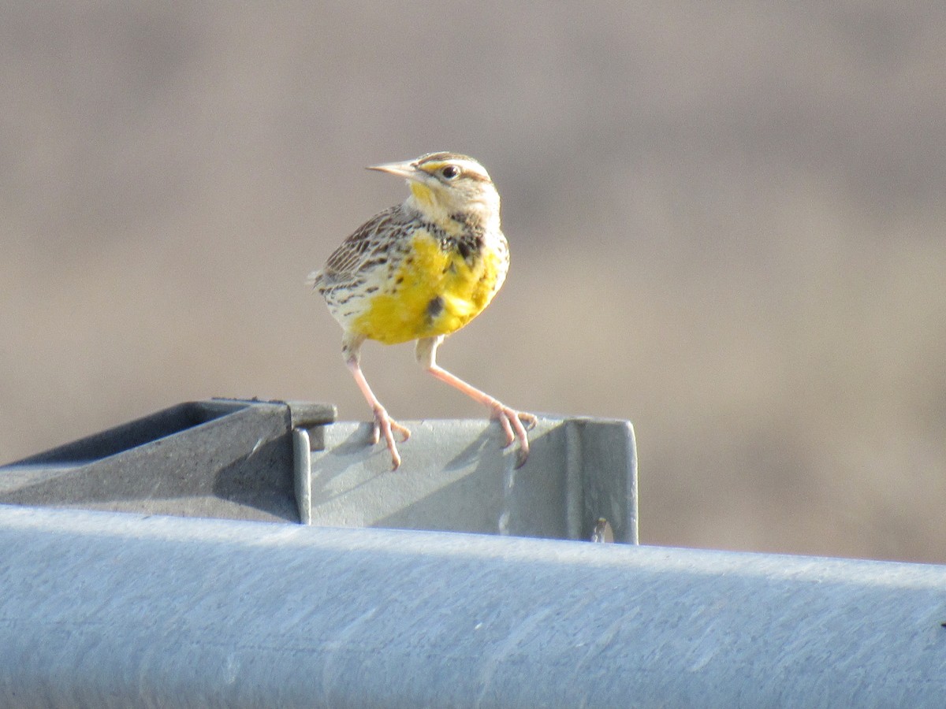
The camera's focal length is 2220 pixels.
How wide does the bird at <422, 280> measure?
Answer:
Around 9.9 cm
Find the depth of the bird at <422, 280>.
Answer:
Around 113.5 cm
